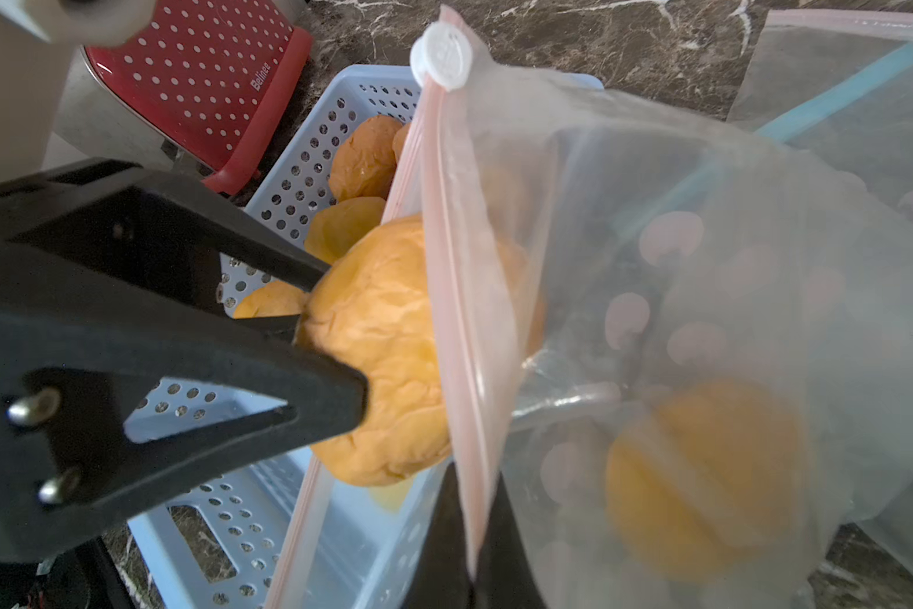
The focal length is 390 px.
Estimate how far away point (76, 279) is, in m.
0.08
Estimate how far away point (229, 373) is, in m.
0.09
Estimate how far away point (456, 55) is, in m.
0.10
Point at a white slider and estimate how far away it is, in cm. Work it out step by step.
Location: (442, 57)
Edges: (413, 46), (473, 65)
Size in pixels = sqrt((473 - 413)^2 + (65 - 46)^2) = 63 px
True size ≈ 1.5 cm
Depth = focal length * true size / size in pixels = 390 * 1.5 / 63 = 9.3 cm
